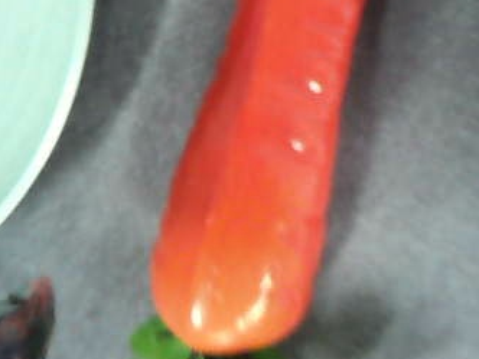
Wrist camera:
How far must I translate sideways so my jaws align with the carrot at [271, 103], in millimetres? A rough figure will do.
2 mm to the left, roughly.
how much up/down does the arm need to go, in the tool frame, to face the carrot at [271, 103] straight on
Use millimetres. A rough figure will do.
That's 34 mm up, gripper frame.
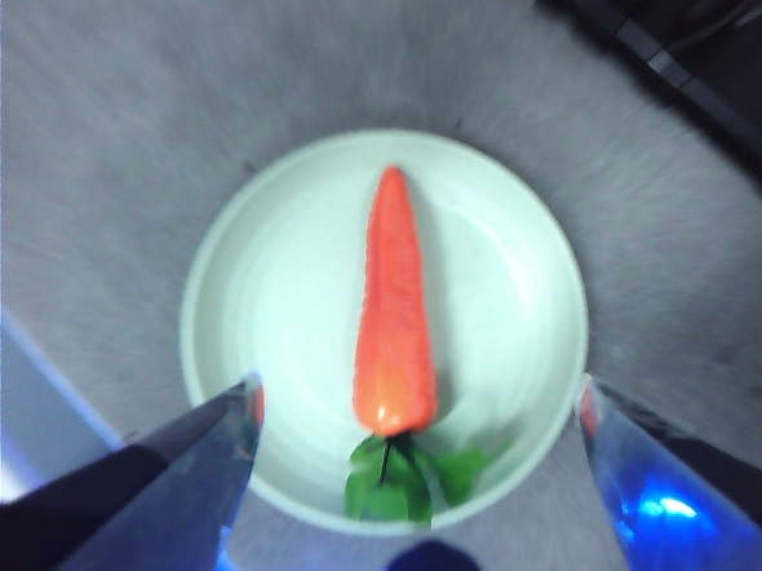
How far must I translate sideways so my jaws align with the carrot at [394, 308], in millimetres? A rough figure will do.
13 mm to the left, roughly.
